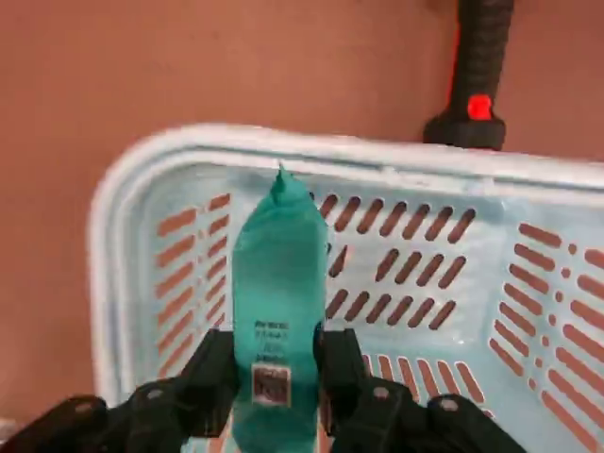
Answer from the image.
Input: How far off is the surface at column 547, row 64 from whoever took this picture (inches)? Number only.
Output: 12.2
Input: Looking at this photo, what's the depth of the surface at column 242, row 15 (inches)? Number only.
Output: 12.1
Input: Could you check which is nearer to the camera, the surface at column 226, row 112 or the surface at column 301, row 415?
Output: surface at column 301, row 415
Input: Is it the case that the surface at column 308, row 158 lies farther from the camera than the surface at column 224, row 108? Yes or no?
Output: no
